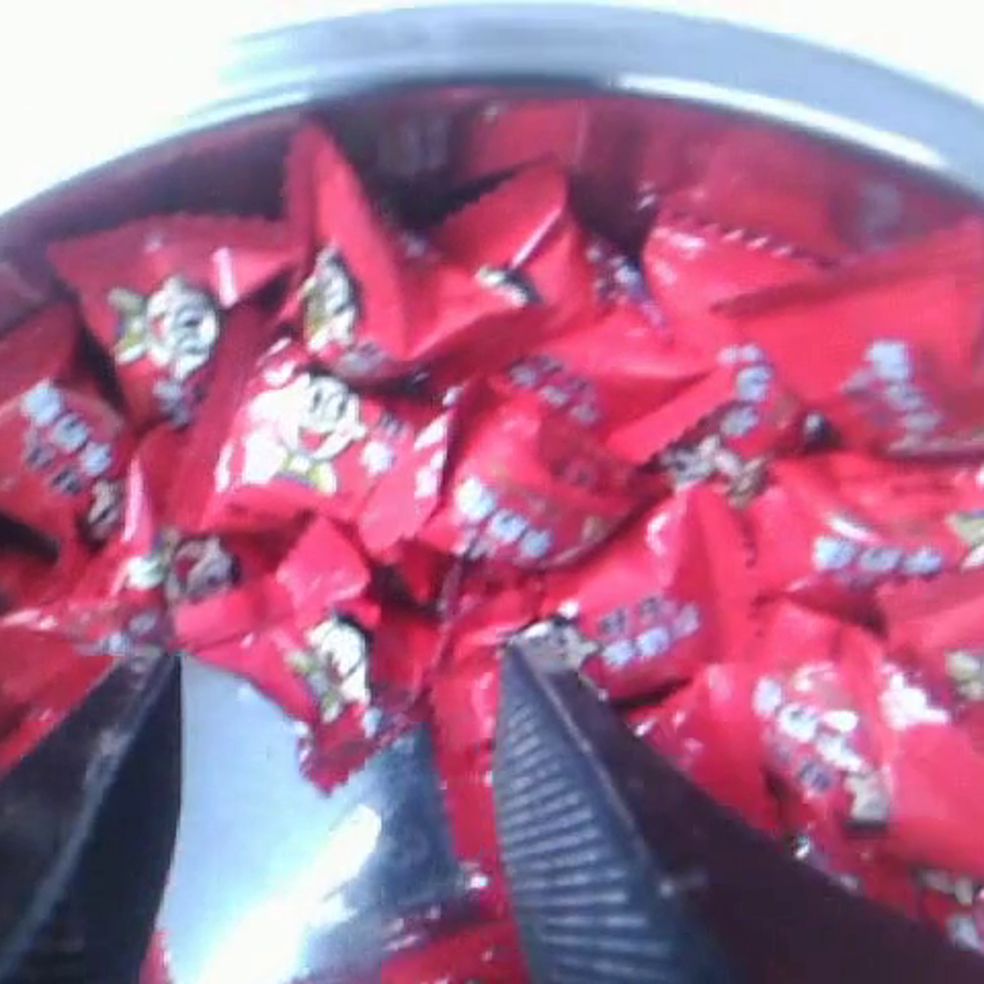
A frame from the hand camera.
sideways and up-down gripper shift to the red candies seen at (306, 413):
Left: 0.4 centimeters, up: 3.1 centimeters
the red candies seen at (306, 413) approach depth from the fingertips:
2.0 centimeters
